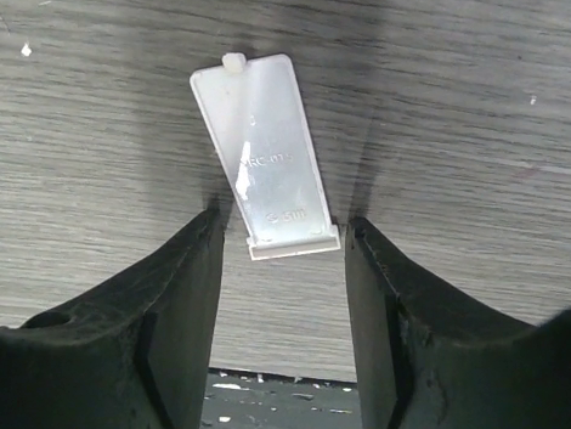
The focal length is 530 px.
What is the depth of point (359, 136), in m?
0.131
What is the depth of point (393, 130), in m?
0.130
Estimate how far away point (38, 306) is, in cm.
18.1
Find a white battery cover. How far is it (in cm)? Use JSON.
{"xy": [266, 156], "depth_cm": 13.4}
